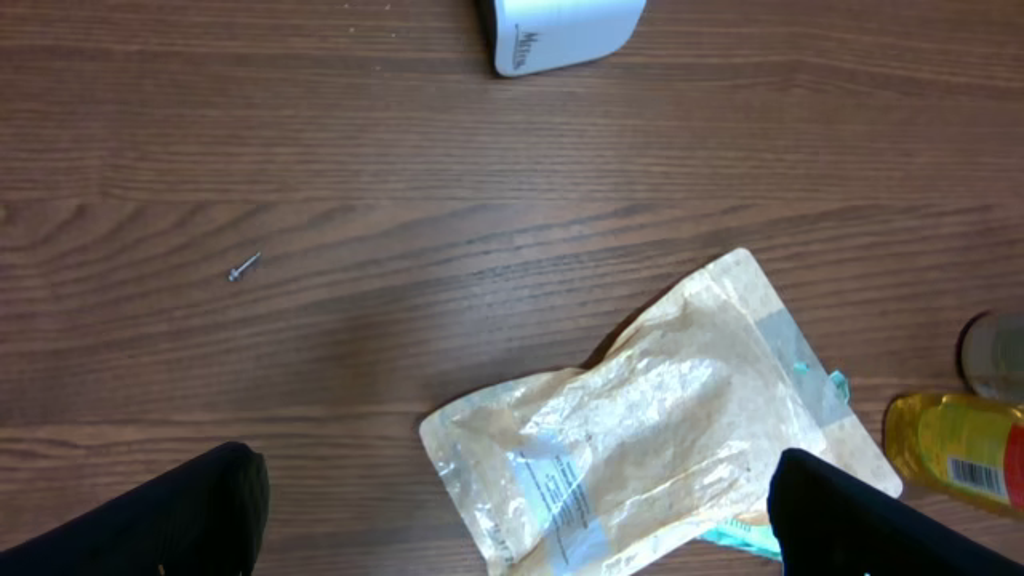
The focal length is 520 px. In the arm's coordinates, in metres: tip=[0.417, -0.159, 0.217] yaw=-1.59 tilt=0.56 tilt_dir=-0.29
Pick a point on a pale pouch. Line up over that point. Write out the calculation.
Pale pouch: at (599, 461)
Going straight down, the gripper lands at: (451, 373)
Error right in the image ~ 0.082 m
Error up in the image ~ -0.047 m
Image right, in the arm's axes = (cos(yaw), sin(yaw)) = (cos(-1.59), sin(-1.59)) = (-0.019, -1.000)
Image up, in the arm's axes = (-sin(yaw), cos(yaw)) = (1.000, -0.019)
Move = error right * image right + error up * image up = 0.082 * (-0.019, -1.000) + (-0.047) * (1.000, -0.019) = (-0.049, -0.081) m
Goal = tip + move = (0.417, -0.159) + (-0.049, -0.081) = (0.368, -0.240) m
Distance to move = sqrt((-0.049)**2 + (-0.081)**2) = 0.095 m
Lined up to begin with (within 0.02 m)? 0.095 >= 0.02, so no
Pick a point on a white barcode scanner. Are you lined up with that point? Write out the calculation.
White barcode scanner: at (552, 34)
Going straight down, the gripper lands at: (451, 373)
Error right in the image ~ 0.051 m
Error up in the image ~ 0.193 m
Image right, in the arm's axes = (cos(yaw), sin(yaw)) = (cos(-1.59), sin(-1.59)) = (-0.019, -1.000)
Image up, in the arm's axes = (-sin(yaw), cos(yaw)) = (1.000, -0.019)
Move = error right * image right + error up * image up = 0.051 * (-0.019, -1.000) + 0.193 * (1.000, -0.019) = (0.192, -0.055) m
Goal = tip + move = (0.417, -0.159) + (0.192, -0.055) = (0.609, -0.214) m
Distance to move = sqrt(0.192**2 + (-0.055)**2) = 0.200 m
Lined up (within 0.02 m)? 0.200 >= 0.02, so no
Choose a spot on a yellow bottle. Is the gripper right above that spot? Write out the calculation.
Yellow bottle: at (954, 432)
Going straight down, the gripper lands at: (451, 373)
Error right in the image ~ 0.297 m
Error up in the image ~ -0.033 m
Image right, in the arm's axes = (cos(yaw), sin(yaw)) = (cos(-1.59), sin(-1.59)) = (-0.019, -1.000)
Image up, in the arm's axes = (-sin(yaw), cos(yaw)) = (1.000, -0.019)
Move = error right * image right + error up * image up = 0.297 * (-0.019, -1.000) + (-0.033) * (1.000, -0.019) = (-0.039, -0.296) m
Goal = tip + move = (0.417, -0.159) + (-0.039, -0.296) = (0.378, -0.455) m
Distance to move = sqrt((-0.039)**2 + (-0.296)**2) = 0.299 m
Lined up (within 0.02 m)? 0.299 >= 0.02, so no
